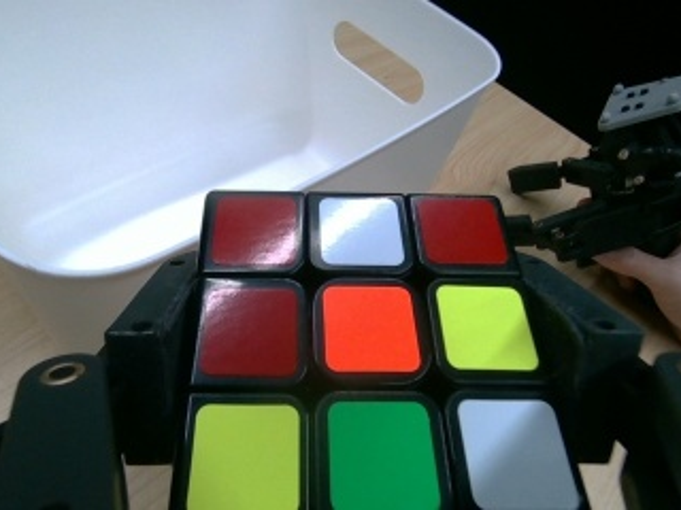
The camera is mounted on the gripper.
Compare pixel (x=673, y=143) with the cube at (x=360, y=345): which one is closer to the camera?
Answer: The cube at (x=360, y=345).
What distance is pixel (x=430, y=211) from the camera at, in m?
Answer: 0.098 m.
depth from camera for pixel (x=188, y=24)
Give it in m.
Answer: 0.289 m.
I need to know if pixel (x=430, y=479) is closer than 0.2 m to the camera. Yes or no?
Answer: Yes.
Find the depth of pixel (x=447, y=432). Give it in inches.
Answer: 2.8 in.
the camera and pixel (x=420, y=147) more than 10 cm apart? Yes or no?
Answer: Yes.
